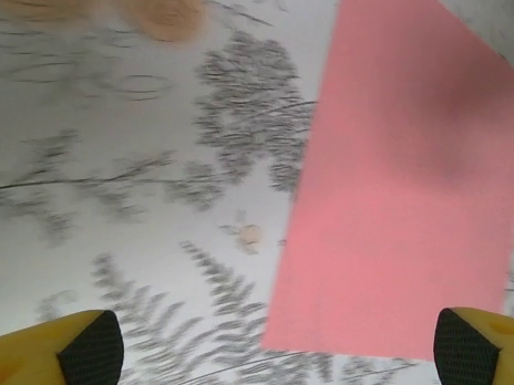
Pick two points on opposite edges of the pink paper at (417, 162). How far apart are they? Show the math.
Real span ≈ 19.5 cm
Edge pixels: (374, 355), (452, 14)
Span in the image = √((452 − 374)² + (355 − 14)²) = 350 px
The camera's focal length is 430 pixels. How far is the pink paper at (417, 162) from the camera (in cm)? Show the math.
Depth = focal length × real span / span in the image = 430 × 19.5 / 350 = 24.0 cm
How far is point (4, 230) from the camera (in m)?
0.121
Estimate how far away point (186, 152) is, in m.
0.154
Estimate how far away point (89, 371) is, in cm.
8.0
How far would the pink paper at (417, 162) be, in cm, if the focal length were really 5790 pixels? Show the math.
Depth = focal length × real span / span in the image = 5790 × 19.5 / 350 = 322.6 cm
